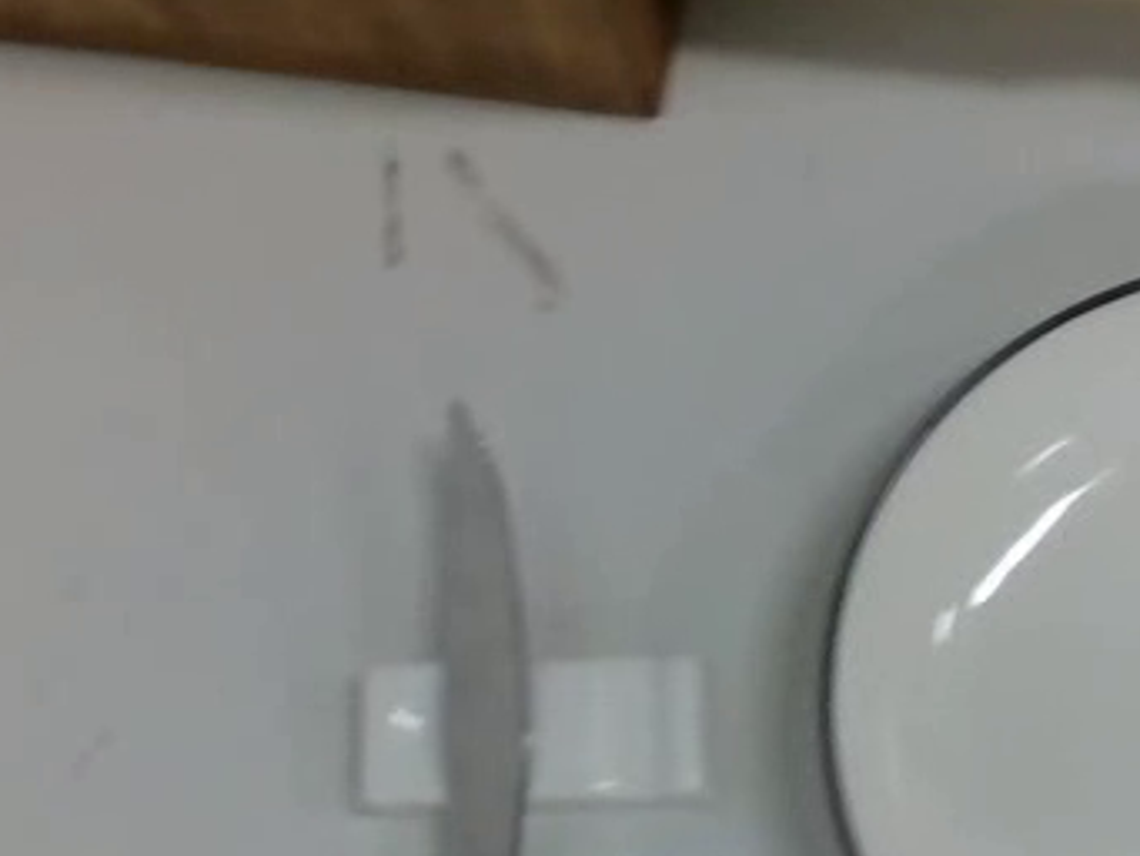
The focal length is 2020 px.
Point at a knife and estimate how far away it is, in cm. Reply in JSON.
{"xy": [486, 710], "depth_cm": 42.4}
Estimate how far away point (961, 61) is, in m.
0.455
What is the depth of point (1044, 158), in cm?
44.9
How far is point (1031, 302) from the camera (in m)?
0.444
